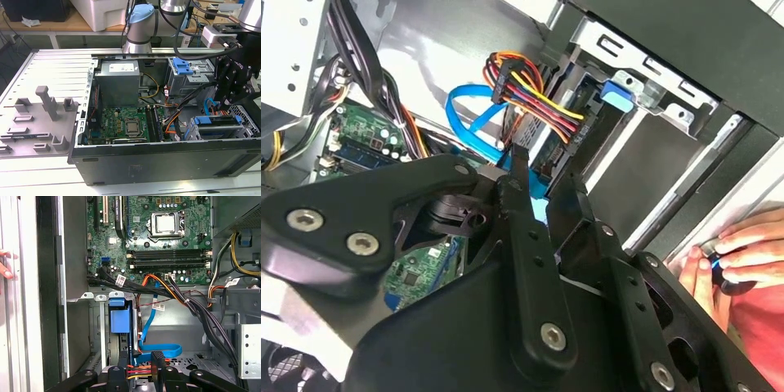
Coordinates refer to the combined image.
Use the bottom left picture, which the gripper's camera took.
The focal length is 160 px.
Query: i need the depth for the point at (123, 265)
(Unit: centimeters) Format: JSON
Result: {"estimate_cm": 32.5}
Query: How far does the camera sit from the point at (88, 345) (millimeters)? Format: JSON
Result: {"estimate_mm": 324}
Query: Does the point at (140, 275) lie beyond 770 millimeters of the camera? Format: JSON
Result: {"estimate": false}
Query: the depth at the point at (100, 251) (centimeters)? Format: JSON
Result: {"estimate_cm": 32.7}
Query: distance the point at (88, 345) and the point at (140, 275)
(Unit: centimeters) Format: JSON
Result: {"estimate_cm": 17.4}
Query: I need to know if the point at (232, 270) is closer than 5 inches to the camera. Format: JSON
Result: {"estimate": false}
